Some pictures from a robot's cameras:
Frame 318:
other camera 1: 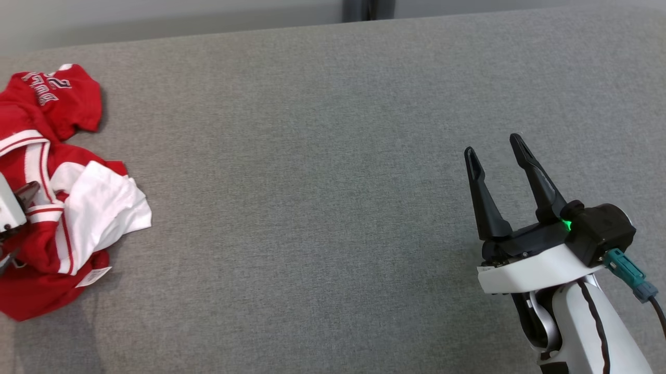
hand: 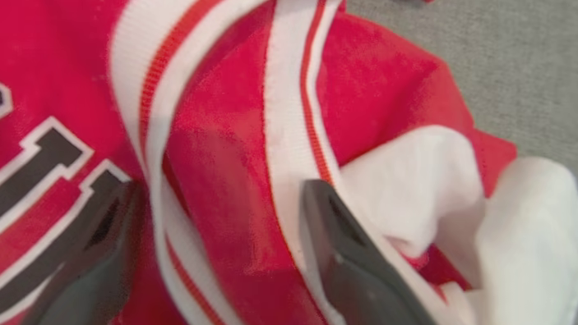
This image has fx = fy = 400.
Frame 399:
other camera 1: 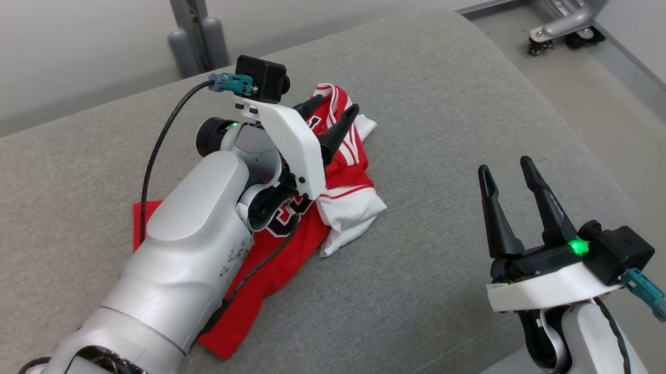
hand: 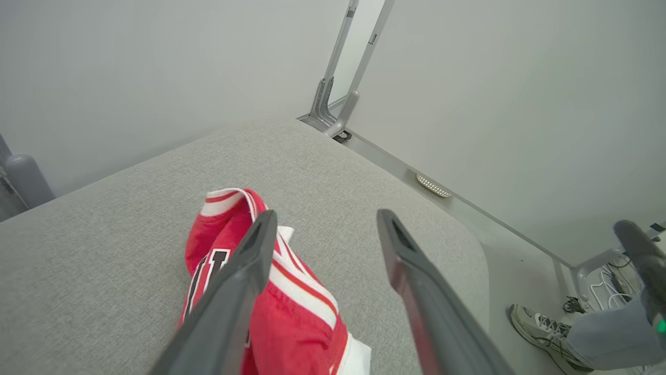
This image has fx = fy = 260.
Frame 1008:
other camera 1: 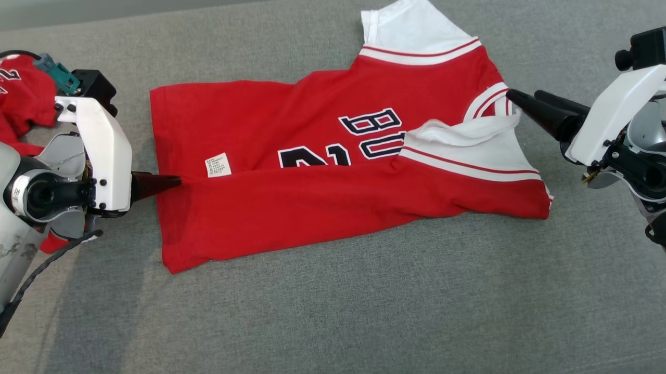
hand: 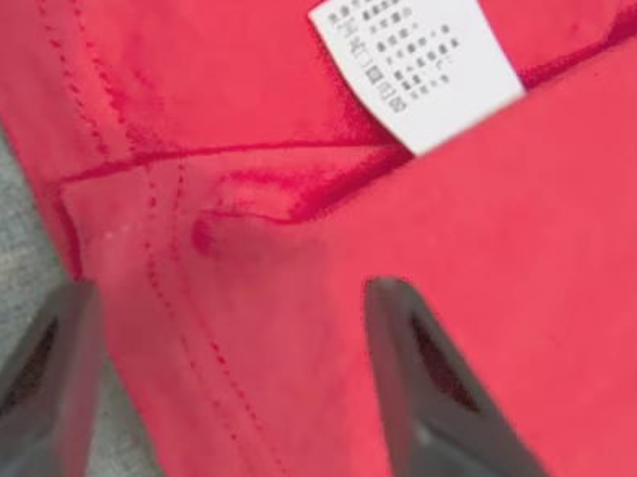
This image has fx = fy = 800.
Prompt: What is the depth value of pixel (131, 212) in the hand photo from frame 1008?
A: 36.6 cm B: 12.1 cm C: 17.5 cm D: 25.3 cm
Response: B

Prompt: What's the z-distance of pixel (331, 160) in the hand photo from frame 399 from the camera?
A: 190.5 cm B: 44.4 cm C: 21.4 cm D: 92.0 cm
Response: B

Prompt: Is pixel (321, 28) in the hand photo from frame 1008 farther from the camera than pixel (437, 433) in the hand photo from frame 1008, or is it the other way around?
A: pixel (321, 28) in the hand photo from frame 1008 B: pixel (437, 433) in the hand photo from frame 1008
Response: A

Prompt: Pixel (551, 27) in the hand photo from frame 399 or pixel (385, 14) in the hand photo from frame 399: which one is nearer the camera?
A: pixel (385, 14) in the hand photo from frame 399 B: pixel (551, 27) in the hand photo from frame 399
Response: B

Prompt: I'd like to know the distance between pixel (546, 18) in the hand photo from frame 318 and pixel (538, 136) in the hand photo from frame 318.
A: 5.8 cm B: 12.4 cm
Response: A

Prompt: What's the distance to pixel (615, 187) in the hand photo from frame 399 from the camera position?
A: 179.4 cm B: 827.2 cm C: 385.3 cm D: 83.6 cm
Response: D

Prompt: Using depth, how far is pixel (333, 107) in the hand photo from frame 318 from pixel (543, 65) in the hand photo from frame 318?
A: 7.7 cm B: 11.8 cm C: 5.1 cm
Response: B

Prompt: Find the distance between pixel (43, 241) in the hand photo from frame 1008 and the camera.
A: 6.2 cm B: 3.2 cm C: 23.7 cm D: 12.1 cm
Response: D

